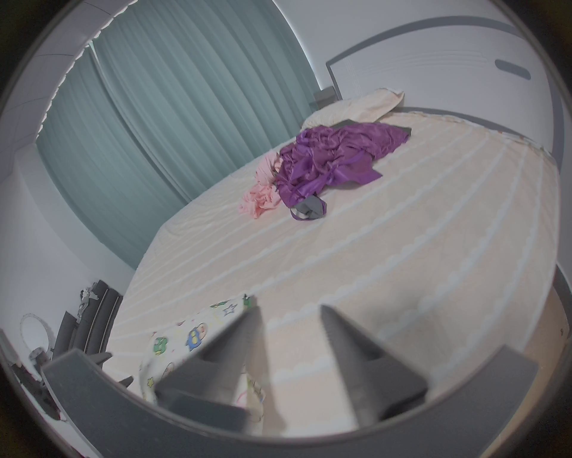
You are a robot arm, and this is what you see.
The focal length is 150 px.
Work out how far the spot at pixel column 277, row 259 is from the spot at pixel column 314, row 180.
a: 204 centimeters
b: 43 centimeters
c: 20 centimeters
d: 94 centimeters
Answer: c
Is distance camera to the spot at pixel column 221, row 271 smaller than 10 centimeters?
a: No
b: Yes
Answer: a
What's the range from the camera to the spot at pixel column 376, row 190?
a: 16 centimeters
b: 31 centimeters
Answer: b
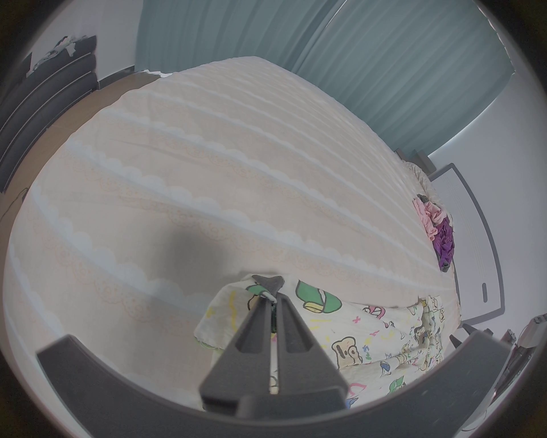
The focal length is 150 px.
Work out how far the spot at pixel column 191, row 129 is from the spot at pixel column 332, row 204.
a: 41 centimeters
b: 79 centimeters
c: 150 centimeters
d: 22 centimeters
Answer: d
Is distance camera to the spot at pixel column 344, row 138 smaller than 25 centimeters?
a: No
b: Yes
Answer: a
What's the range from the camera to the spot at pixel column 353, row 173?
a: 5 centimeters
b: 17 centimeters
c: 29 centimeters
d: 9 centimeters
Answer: c
